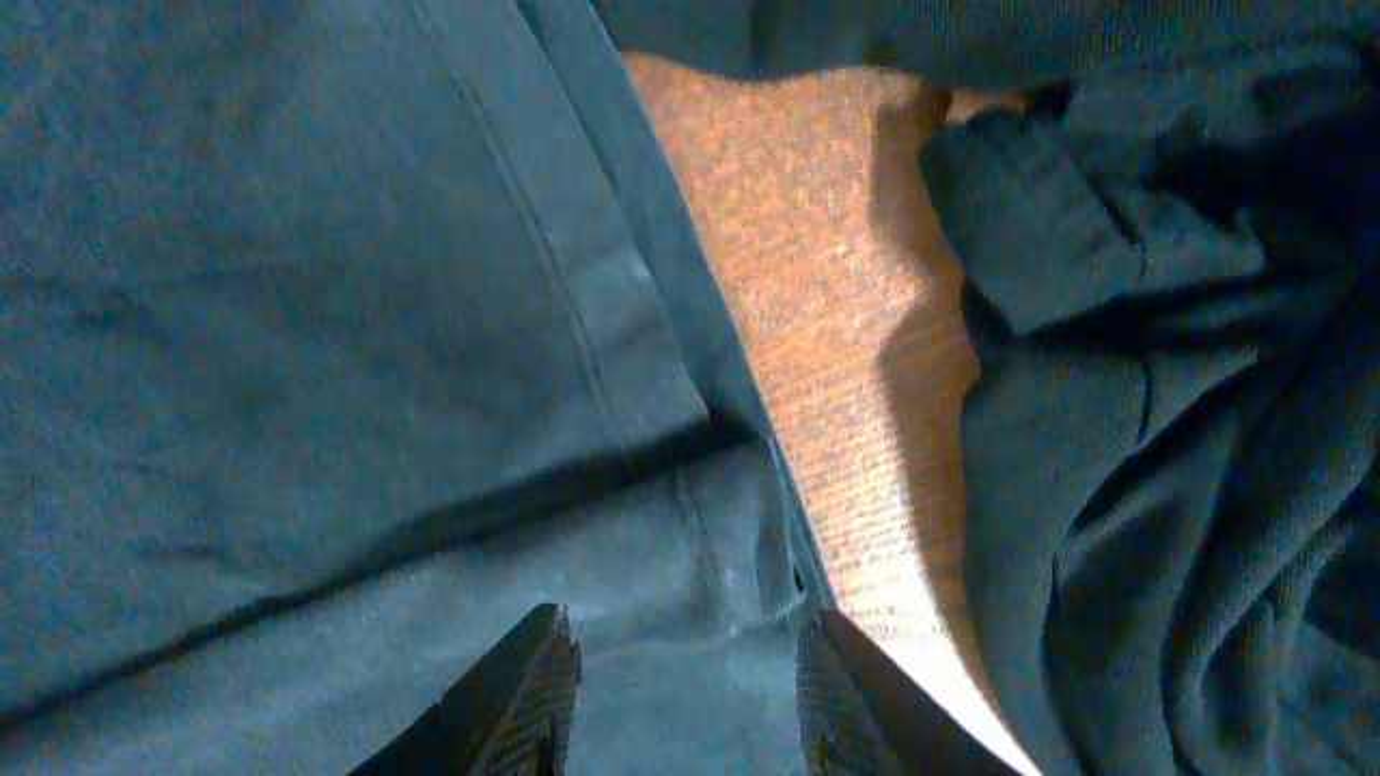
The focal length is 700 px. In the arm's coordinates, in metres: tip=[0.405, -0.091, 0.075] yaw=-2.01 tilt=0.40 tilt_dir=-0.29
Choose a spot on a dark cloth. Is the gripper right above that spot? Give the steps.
Dark cloth: at (384, 419)
Spot straight below the gripper: (703, 529)
Gap right in the picture ≈ -0.085 m
Gap up in the picture ≈ 0.023 m
Picture right, in the arm's axes = (cos(yaw), sin(yaw)) = (cos(-2.01), sin(-2.01)) = (-0.425, -0.905)
Picture up, in the arm's axes = (-sin(yaw), cos(yaw)) = (0.905, -0.425)
Move = gap right * picture right + gap up * picture up = -0.085 * (-0.425, -0.905) + 0.023 * (0.905, -0.425) = (0.057, 0.067) m
Goal = tip + move = (0.405, -0.091) + (0.057, 0.067) = (0.462, -0.024) m
Length of the move = sqrt(0.057^2 + 0.067^2) = 0.088 m
Lined up (within 0.02 m)? 0.088 >= 0.02, so no
